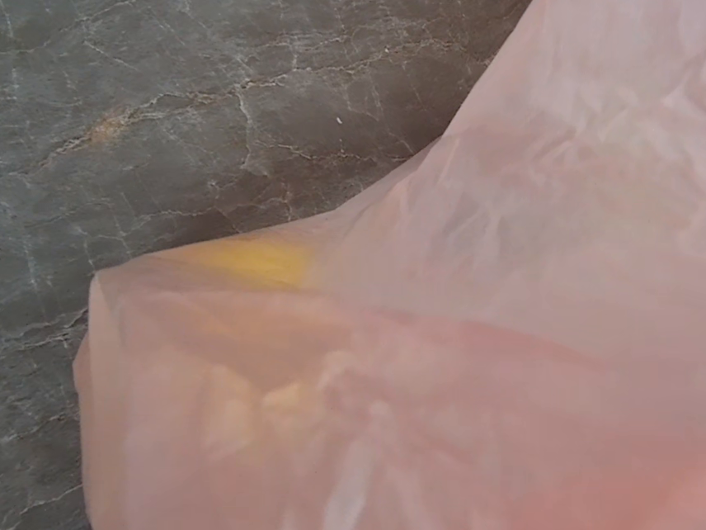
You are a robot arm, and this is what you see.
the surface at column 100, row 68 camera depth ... 29.2 centimeters
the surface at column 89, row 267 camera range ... 26.1 centimeters
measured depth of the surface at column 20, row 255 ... 25.9 centimeters
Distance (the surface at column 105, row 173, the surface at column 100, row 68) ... 5.3 centimeters
